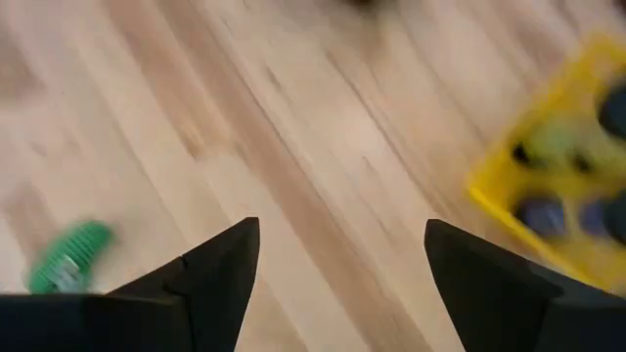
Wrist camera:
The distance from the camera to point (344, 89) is 0.286 metres.
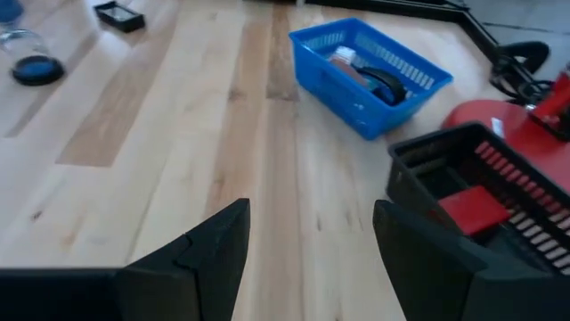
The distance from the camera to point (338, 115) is 0.329 metres.
